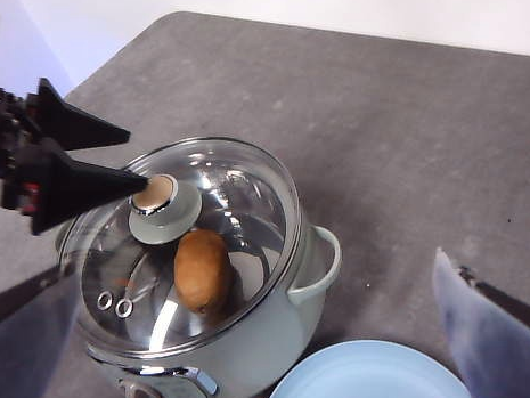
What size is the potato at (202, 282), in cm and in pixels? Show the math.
Physical size ≈ 8.3 cm
Opposite edges: (202, 229), (202, 314)
Apparent size = 314 − 229 = 85 px
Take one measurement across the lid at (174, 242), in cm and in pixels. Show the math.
Physical size ≈ 14.3 cm
Opposite edges: (130, 198), (246, 314)
Apparent size = √((246 − 130)² + (314 − 198)²) = 164 px
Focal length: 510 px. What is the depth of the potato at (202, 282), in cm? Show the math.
Distance from the camera = focal length × physical size ÷ apparent size = 510 × 8.3 ÷ 85 = 49.8 cm
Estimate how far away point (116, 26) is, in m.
1.284
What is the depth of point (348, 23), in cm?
88.1
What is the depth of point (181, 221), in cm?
46.4
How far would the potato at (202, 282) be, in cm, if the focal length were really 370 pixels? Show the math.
Distance from the camera = focal length × physical size ÷ apparent size = 370 × 8.3 ÷ 85 = 36.1 cm
